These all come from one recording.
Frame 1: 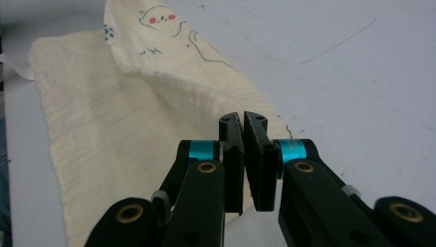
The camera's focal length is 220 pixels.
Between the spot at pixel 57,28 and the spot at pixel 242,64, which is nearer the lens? Should be the spot at pixel 242,64.
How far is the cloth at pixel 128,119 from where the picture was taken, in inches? Estimated at 8.2 inches.
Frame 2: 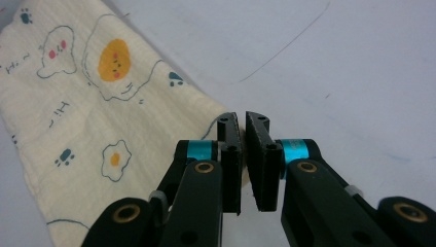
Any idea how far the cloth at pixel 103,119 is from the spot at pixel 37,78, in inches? 4.2 inches or so.
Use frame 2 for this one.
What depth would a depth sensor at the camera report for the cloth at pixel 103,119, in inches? Approximately 7.5 inches.
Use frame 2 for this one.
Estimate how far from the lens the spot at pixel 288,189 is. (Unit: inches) 2.8 inches, roughly.
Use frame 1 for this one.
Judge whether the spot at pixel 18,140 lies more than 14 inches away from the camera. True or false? False
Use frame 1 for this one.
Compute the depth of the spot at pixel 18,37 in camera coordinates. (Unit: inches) Somewhere near 12.4 inches.
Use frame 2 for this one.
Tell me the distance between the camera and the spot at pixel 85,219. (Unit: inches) That's 5.9 inches.
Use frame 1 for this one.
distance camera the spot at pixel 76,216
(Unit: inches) It's roughly 6.4 inches from the lens.
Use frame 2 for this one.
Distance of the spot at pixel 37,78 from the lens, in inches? Depth: 9.1 inches.
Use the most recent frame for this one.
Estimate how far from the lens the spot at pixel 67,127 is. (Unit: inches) The depth is 7.7 inches.
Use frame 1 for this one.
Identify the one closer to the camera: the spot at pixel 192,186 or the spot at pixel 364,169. The spot at pixel 192,186 is in front.
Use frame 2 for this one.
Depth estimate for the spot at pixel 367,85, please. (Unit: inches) About 6.3 inches from the camera.
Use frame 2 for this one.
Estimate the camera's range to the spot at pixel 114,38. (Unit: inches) 8.1 inches from the camera.
